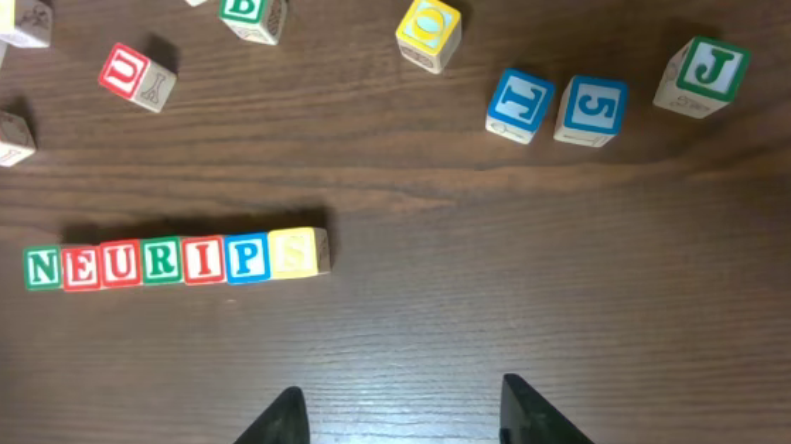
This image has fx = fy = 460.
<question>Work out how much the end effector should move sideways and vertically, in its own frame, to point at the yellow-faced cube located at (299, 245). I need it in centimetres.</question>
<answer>left by 6 centimetres, then down by 4 centimetres</answer>
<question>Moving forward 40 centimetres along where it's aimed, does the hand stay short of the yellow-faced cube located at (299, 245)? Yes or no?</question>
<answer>no</answer>
